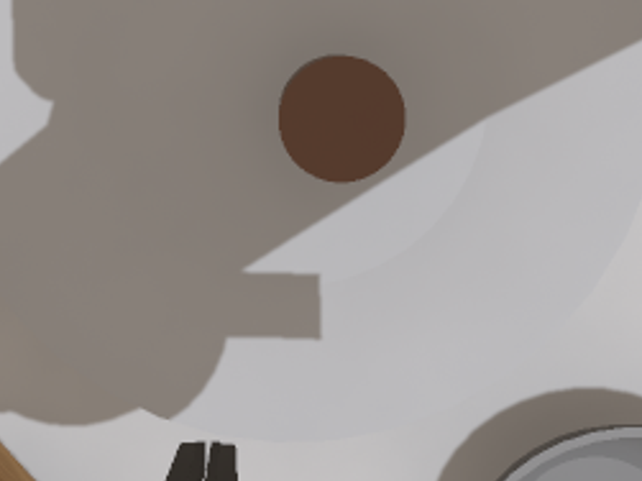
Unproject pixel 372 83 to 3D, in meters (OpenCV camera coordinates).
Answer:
(0.013, -0.042, 0.217)

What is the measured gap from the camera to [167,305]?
252mm

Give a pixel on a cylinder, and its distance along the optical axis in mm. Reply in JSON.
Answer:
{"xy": [341, 118], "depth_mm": 218}

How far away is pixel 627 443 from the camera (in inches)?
10.55

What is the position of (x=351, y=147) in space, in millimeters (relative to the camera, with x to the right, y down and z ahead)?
(8, -26, 220)

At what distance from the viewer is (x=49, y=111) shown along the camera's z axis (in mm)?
236

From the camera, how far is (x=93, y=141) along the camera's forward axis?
0.798 ft

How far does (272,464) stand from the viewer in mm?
277

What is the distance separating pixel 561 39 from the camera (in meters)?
0.236

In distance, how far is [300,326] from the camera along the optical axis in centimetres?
25.6

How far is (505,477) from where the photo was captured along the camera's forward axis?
9.77 inches
